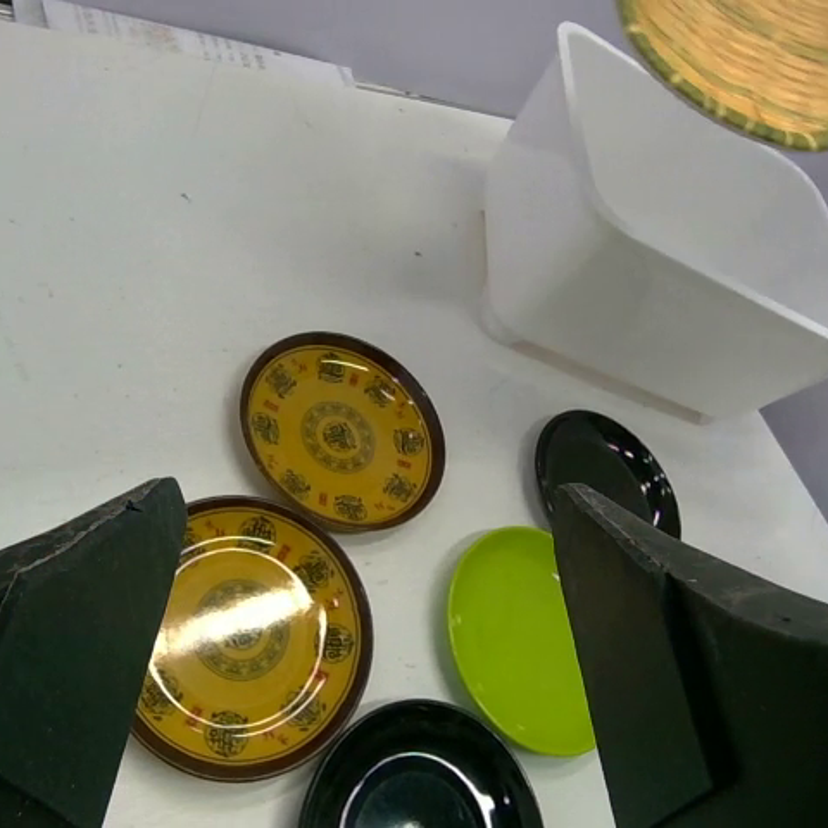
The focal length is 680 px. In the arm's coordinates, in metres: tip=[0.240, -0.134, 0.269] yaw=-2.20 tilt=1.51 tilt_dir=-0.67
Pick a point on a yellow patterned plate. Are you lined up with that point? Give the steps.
Yellow patterned plate: pixel (261, 654)
Going straight down, the gripper lands at: (137, 712)
Offset right in the picture: about 0.059 m
Offset up in the picture: about 0.036 m
Picture right, in the arm's axes = (cos(yaw), sin(yaw)) = (cos(-2.20), sin(-2.20)) = (-0.589, -0.808)
Picture up, in the arm's axes = (-sin(yaw), cos(yaw)) = (0.808, -0.589)
Move = offset right * picture right + offset up * picture up = 0.059 * (-0.589, -0.808) + 0.036 * (0.808, -0.589) = (-0.006, -0.069) m
Goal = tip + move = (0.240, -0.134) + (-0.006, -0.069) = (0.234, -0.203) m
Length of the move = sqrt((-0.006)^2 + (-0.069)^2) = 0.069 m
Lined up (within 0.02 m)? 0.069 >= 0.02, so no
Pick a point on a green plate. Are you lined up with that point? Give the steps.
Green plate: pixel (508, 611)
Going straight down, the gripper lands at: (137, 712)
Offset right in the picture: about 0.226 m
Offset up in the picture: about 0.085 m
Picture right, in the arm's axes = (cos(yaw), sin(yaw)) = (cos(-2.20), sin(-2.20)) = (-0.589, -0.808)
Picture up, in the arm's axes = (-sin(yaw), cos(yaw)) = (0.808, -0.589)
Move = offset right * picture right + offset up * picture up = 0.226 * (-0.589, -0.808) + 0.085 * (0.808, -0.589) = (-0.064, -0.233) m
Goal = tip + move = (0.240, -0.134) + (-0.064, -0.233) = (0.176, -0.367) m
Length of the move = sqrt((-0.064)^2 + (-0.233)^2) = 0.242 m
Lined up (within 0.02 m)? 0.242 >= 0.02, so no
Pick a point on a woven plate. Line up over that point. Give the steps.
Woven plate: pixel (794, 73)
Going straight down, the gripper lands at: (137, 712)
Offset right in the picture: about 0.211 m
Offset up in the picture: about 0.274 m
Picture right, in the arm's axes = (cos(yaw), sin(yaw)) = (cos(-2.20), sin(-2.20)) = (-0.589, -0.808)
Picture up, in the arm's axes = (-sin(yaw), cos(yaw)) = (0.808, -0.589)
Move = offset right * picture right + offset up * picture up = 0.211 * (-0.589, -0.808) + 0.274 * (0.808, -0.589) = (0.097, -0.332) m
Goal = tip + move = (0.240, -0.134) + (0.097, -0.332) = (0.337, -0.466) m
Length of the move = sqrt(0.097^2 + (-0.332)^2) = 0.346 m
Lined up to begin with (within 0.02 m)? 0.346 >= 0.02, so no
